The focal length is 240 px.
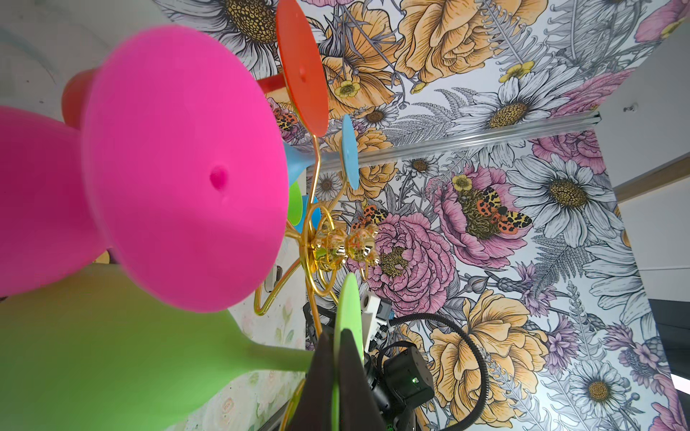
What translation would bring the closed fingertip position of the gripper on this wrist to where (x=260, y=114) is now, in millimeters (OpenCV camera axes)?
(-30, -87, 5)

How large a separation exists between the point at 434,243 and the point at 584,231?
406 millimetres

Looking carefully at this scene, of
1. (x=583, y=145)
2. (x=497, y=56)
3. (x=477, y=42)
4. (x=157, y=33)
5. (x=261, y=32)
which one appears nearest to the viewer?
(x=157, y=33)

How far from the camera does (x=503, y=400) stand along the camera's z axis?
66.6 cm

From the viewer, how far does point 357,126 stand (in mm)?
773

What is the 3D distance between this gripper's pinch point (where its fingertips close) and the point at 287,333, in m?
0.664

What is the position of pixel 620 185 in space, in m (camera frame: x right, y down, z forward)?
(0.815, -0.059, 0.695)

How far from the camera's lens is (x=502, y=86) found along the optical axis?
634 millimetres

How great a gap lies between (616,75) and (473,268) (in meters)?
0.584

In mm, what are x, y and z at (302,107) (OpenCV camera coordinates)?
(-20, -55, 142)

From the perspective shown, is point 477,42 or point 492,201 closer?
point 477,42

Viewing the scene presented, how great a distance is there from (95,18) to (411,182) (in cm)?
83.1

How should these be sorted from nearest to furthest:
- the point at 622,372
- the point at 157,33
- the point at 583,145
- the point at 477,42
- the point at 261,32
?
the point at 157,33, the point at 261,32, the point at 477,42, the point at 622,372, the point at 583,145

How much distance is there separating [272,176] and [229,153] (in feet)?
0.075

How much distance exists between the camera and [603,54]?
21.87 inches

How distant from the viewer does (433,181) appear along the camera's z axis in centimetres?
86.0

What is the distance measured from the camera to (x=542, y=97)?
0.681 meters

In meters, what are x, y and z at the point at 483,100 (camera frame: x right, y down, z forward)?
(0.416, -0.282, 0.681)

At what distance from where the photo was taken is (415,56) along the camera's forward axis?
540 mm

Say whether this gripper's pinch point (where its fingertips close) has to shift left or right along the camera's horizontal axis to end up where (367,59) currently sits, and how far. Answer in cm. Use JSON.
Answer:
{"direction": "right", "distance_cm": 7.2}

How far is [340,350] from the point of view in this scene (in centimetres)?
8.1

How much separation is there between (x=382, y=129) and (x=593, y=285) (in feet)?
2.369

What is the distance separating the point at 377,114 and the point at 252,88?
67.8 centimetres

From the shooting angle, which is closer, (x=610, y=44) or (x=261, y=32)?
(x=261, y=32)

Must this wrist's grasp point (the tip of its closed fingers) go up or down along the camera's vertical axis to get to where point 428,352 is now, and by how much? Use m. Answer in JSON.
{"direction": "down", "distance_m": 0.366}

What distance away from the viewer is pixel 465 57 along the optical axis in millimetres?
551

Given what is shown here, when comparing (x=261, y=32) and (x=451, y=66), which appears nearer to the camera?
(x=261, y=32)
